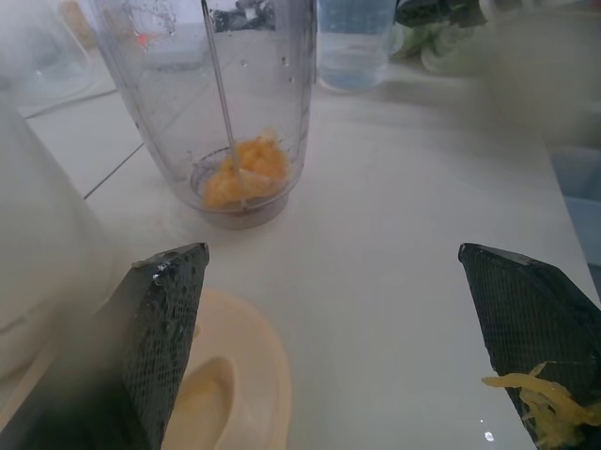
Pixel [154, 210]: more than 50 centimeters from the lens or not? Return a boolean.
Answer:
false
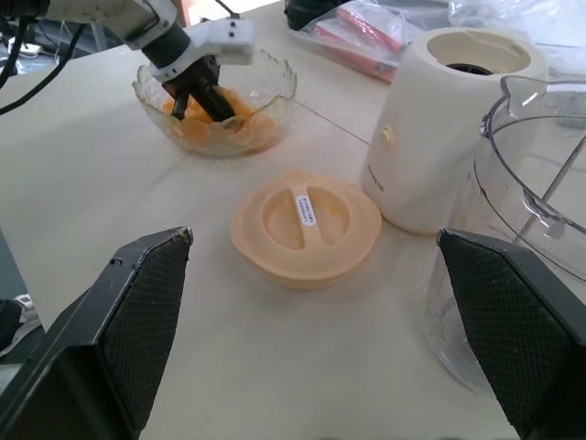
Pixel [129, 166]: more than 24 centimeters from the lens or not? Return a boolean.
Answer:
true
